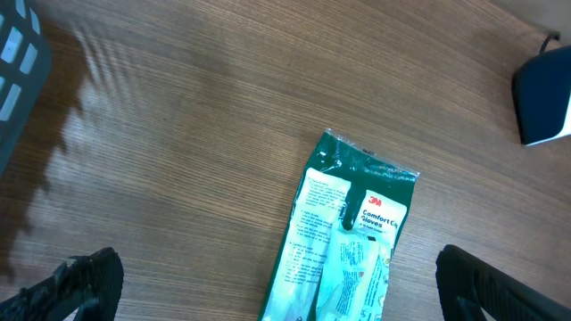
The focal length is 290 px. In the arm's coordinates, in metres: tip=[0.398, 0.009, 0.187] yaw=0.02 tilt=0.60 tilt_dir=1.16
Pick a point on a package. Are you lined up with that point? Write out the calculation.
Package: pixel (355, 187)
Going straight down, the gripper lands at: (230, 210)
Error right in the image ≈ 0.132 m
Error up in the image ≈ 0.023 m
Image right, in the arm's axes = (cos(yaw), sin(yaw)) = (cos(0.02), sin(0.02)) = (1.000, 0.020)
Image up, in the arm's axes = (-sin(yaw), cos(yaw)) = (-0.020, 1.000)
Move = error right × image right + error up × image up = 0.132 × (1.000, 0.020) + 0.023 × (-0.020, 1.000) = (0.132, 0.026) m
Goal = tip + move = (0.398, 0.009) + (0.132, 0.026) = (0.530, 0.035) m
Length of the move = √(0.132² + 0.026²) = 0.135 m
Lined up (within 0.02 m)? 0.135 ≥ 0.02, so no
